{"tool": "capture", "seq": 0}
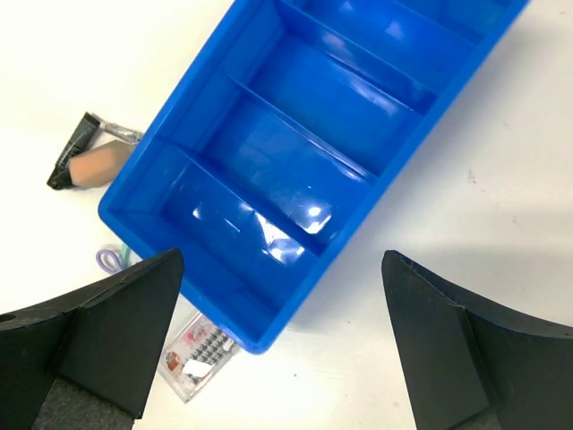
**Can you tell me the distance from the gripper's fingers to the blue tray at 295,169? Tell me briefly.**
Around 0.219 meters to the blue tray at 295,169.

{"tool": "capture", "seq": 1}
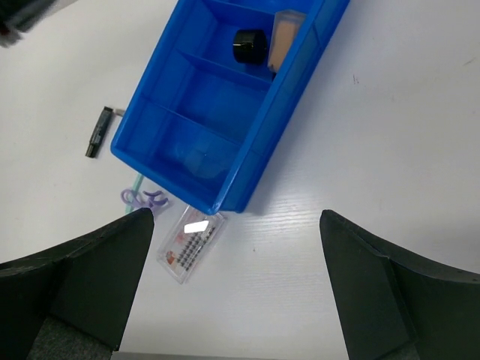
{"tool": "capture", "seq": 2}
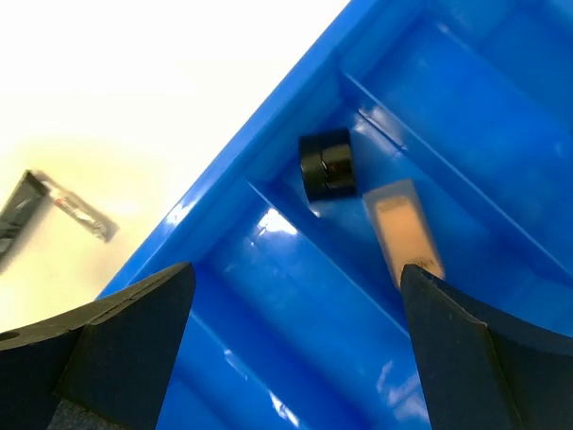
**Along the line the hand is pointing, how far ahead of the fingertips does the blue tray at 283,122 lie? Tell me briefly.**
Roughly 0.091 meters ahead of the tips.

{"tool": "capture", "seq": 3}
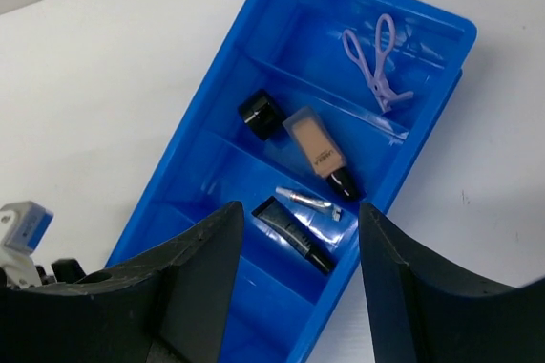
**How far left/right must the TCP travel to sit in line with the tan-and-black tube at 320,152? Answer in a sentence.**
It's 0.011 meters to the right.

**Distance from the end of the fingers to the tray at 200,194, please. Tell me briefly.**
About 0.283 meters.

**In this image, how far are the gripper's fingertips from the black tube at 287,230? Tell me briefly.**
0.220 meters, roughly.

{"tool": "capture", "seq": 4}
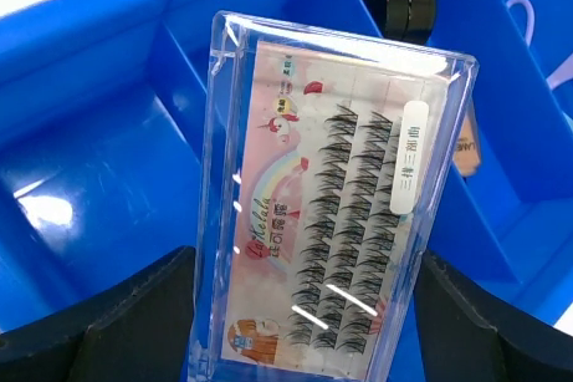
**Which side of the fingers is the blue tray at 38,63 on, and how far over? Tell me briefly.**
0.081 meters to the left, roughly.

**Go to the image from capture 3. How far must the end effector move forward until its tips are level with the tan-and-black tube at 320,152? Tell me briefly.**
Looks like 0.151 meters.

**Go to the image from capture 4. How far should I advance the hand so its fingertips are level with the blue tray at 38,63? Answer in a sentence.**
It's 0.043 meters.

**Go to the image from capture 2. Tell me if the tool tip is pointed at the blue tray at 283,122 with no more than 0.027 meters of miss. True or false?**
True

